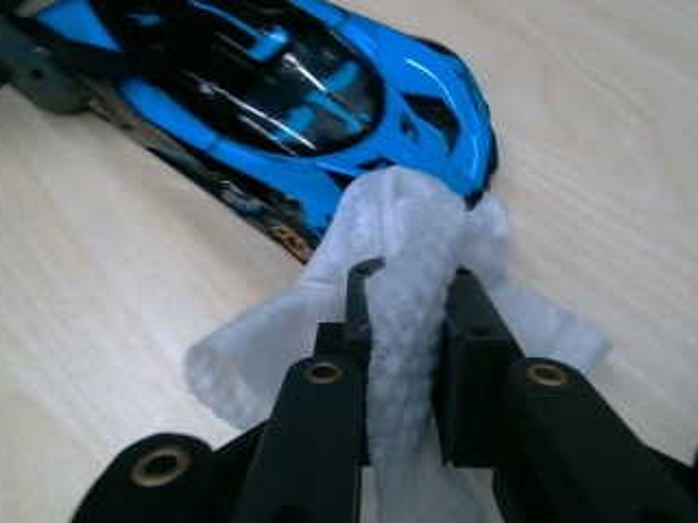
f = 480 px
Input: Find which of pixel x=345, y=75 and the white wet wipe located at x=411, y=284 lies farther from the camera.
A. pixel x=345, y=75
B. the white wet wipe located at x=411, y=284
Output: A
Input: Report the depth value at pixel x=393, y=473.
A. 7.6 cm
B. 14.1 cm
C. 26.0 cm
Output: A
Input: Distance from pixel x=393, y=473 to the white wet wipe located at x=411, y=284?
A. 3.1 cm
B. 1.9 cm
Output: A
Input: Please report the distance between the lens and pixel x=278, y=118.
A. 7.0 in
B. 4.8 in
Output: B
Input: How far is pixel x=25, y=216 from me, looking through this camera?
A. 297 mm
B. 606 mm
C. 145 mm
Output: C
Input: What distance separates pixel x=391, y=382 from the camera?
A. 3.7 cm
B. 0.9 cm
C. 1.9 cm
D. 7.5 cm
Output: D
